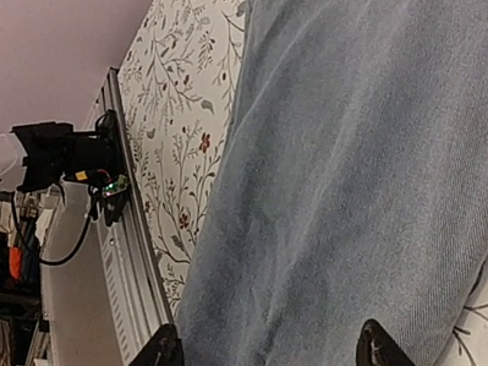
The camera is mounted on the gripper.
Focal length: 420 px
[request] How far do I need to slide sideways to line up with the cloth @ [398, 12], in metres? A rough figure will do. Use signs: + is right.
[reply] +0.07
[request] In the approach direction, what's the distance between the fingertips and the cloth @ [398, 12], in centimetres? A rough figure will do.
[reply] 16
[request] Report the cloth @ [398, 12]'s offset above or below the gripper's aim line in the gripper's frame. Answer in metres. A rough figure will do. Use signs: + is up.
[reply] +0.05
